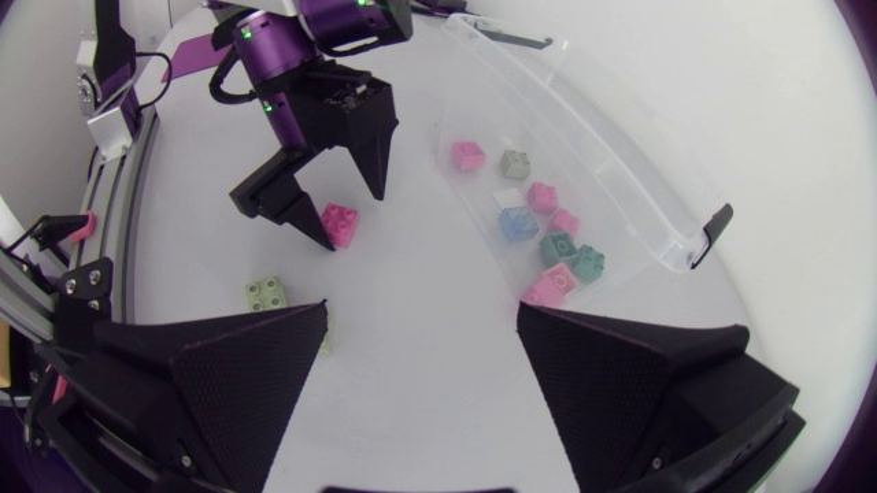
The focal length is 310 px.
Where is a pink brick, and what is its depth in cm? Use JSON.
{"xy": [339, 218], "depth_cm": 27.7}
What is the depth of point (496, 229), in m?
0.29
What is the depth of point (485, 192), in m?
0.29
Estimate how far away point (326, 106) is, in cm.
16.3
